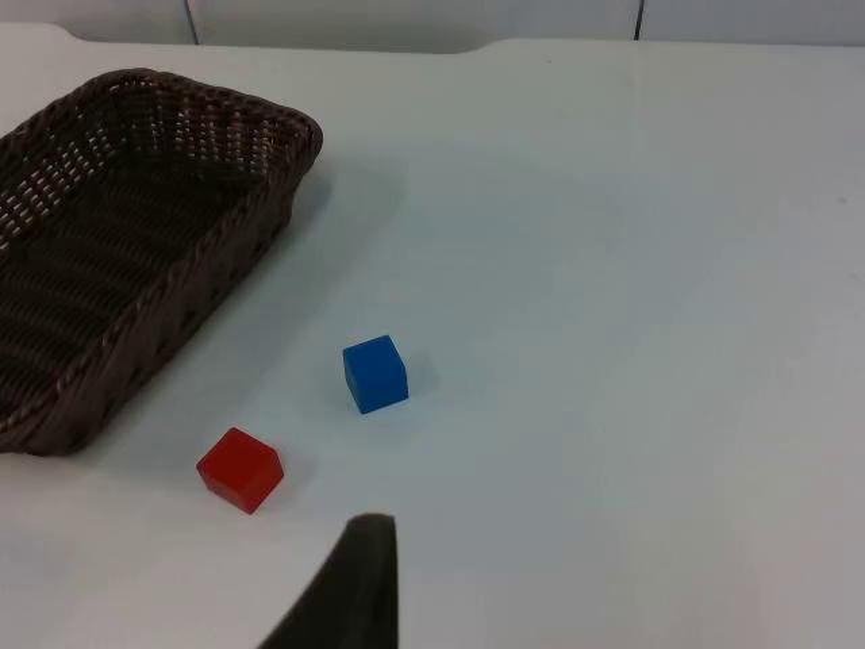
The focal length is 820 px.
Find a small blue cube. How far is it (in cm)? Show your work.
Position in the image: (375, 375)
Opposite edges: (365, 341), (386, 406)
Apparent span = √((386 − 365)² + (406 − 341)²) = 68 px
Real span ≈ 4.0 cm
Distance from the camera = focal length × real span ÷ apparent span = 820 × 4.0 ÷ 68 = 48.2 cm
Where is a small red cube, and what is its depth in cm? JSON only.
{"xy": [241, 468], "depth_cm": 42.3}
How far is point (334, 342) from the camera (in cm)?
51.0
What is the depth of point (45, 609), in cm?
40.6
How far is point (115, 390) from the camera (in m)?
0.452
